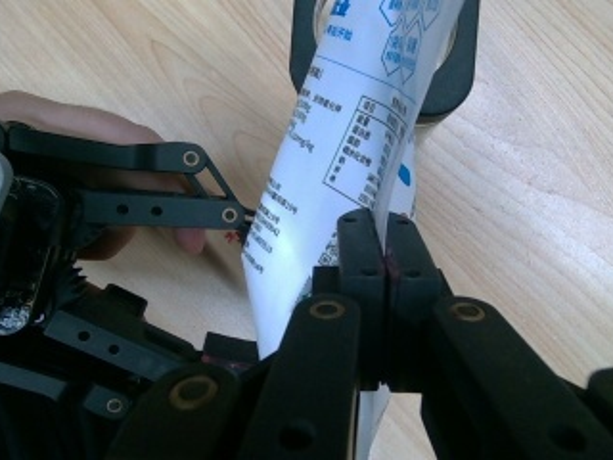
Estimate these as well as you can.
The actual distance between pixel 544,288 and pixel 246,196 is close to 18.5 cm.
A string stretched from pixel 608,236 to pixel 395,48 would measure 20.5 cm.
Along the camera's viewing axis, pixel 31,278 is 12.9 cm out.
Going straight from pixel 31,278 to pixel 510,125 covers 23.9 cm.
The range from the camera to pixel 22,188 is 12.4 cm.
